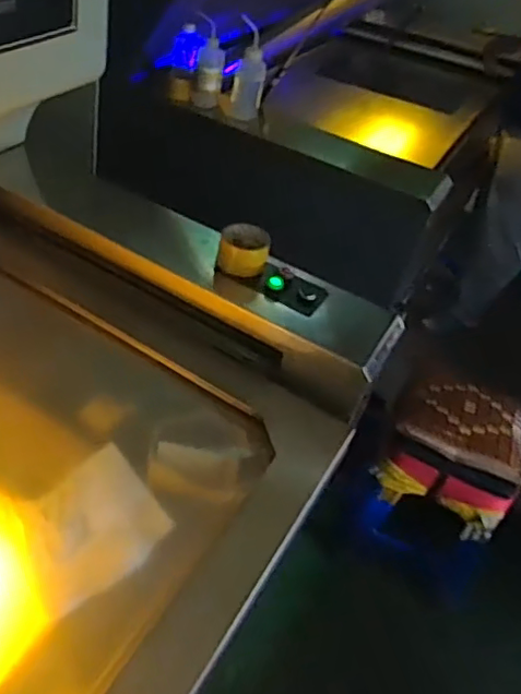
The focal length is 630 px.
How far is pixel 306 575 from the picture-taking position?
6.276ft

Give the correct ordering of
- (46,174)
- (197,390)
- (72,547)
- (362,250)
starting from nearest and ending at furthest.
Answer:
(72,547) < (197,390) < (362,250) < (46,174)

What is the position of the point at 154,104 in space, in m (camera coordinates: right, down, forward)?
(-0.289, -0.661, 1.607)

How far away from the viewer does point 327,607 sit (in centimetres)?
190.8

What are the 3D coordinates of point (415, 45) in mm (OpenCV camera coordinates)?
(604, -1220, 2515)

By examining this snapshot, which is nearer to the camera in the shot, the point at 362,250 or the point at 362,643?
the point at 362,250

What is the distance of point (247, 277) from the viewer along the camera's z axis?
3.461ft

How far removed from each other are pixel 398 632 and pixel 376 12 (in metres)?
2.243

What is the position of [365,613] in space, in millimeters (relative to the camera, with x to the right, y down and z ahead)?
(267, 718, 1879)

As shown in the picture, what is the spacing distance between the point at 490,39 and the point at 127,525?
228.5 cm

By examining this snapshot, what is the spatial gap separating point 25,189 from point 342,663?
1.539m

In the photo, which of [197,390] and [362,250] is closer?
[197,390]

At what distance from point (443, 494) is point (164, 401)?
852 mm

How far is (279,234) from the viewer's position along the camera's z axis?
1.579 metres

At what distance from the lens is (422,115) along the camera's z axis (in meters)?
2.052

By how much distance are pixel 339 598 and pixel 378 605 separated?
10.5 cm

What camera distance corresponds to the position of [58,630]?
0.822 meters

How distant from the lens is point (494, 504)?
1581 mm

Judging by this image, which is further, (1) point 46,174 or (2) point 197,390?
(1) point 46,174

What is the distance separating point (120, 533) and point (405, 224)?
88.3cm

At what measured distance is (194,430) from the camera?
1061 mm

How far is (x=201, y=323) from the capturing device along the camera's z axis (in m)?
1.069

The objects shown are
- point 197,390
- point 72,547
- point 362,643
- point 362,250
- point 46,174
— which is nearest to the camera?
point 72,547
